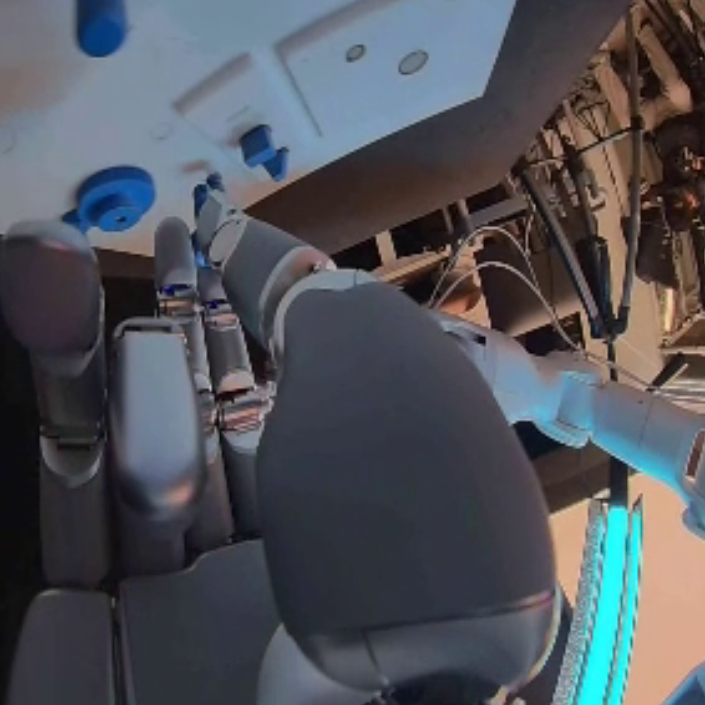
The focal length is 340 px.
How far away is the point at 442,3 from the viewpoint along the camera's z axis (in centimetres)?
15.8

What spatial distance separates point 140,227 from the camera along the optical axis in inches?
10.49

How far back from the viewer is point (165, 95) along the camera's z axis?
0.478ft

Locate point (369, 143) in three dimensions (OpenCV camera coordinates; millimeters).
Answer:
(22, -163, 306)

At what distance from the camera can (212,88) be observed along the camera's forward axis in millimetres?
158

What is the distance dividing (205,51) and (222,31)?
0.045 ft

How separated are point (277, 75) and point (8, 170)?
17.3 cm

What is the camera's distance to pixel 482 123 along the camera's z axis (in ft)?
1.165

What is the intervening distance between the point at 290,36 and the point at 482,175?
0.511m

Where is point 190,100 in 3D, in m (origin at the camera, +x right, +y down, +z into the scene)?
(-0.090, -0.119, 0.158)

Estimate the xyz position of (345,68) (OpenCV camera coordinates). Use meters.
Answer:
(0.001, -0.144, 0.185)

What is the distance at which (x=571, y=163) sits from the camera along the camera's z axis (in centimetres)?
63.7

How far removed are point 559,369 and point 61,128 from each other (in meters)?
0.596

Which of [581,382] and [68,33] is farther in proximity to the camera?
[581,382]

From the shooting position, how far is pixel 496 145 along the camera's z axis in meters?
0.442

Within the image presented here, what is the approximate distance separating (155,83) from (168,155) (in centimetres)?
6.6

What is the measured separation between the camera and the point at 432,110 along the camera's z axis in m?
0.287

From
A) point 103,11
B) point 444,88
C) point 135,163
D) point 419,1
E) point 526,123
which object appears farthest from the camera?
point 526,123

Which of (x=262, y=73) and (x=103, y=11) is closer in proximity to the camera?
(x=103, y=11)

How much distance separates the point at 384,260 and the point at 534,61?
1304 mm

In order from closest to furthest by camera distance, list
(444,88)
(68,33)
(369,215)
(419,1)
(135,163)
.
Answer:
(68,33) → (419,1) → (135,163) → (444,88) → (369,215)

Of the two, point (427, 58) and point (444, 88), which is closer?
point (427, 58)

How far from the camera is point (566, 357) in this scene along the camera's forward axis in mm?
479
